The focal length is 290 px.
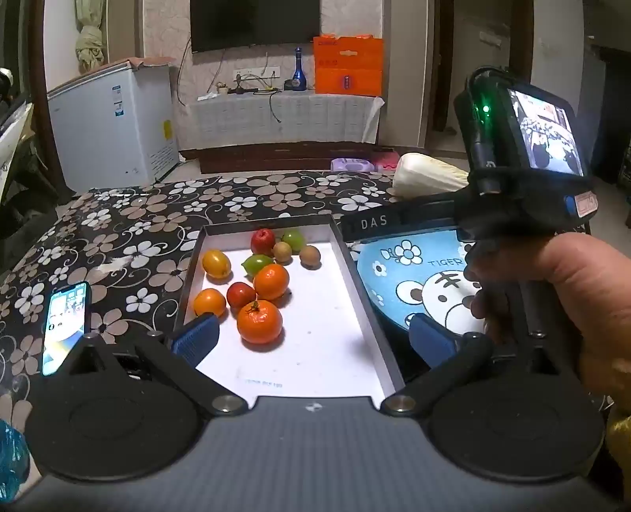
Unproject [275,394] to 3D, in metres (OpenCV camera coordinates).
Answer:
(-0.033, 0.124, 0.225)

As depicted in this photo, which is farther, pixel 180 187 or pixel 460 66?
pixel 460 66

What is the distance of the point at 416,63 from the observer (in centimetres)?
179.6

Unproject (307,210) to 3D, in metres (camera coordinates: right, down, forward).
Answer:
(-0.013, -0.062, 0.493)

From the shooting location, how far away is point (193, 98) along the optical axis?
1.93 meters

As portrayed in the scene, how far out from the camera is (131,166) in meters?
1.60

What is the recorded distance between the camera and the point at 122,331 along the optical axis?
27.2 centimetres

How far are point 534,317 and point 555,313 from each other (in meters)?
0.01

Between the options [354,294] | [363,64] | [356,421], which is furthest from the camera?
[363,64]

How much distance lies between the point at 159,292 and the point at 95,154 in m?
1.88

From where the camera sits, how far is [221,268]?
1.089 feet

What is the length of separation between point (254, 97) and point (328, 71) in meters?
0.47

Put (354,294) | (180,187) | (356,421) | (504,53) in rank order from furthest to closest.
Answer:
(504,53) > (180,187) > (354,294) > (356,421)

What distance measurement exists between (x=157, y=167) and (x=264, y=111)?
0.84m

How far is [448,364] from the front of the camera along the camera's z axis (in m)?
0.07

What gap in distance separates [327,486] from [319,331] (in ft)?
0.82

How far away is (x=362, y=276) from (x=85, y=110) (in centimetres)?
206.4

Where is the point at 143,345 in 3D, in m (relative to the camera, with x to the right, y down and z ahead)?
(-0.056, 0.032, 0.082)

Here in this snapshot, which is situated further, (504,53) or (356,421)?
(504,53)

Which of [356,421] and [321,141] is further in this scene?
[321,141]

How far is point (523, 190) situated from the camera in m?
0.10

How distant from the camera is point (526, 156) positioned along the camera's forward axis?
0.335ft

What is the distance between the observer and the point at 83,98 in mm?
1272
